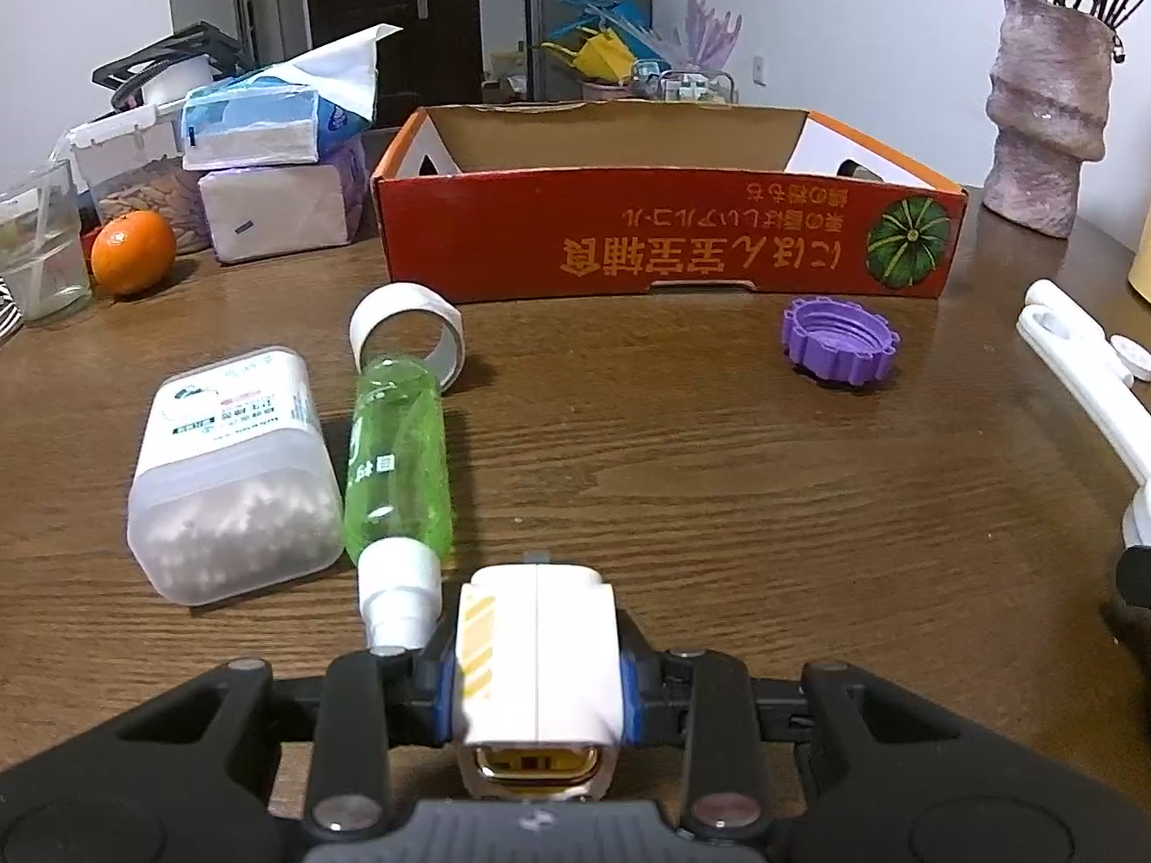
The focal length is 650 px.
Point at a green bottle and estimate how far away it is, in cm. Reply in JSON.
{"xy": [398, 469], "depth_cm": 19.1}
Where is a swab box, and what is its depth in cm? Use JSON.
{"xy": [231, 476], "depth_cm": 17.6}
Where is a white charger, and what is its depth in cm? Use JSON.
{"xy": [537, 654], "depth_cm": 11.4}
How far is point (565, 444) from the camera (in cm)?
24.5
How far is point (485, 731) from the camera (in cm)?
10.2
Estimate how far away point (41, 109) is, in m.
1.851
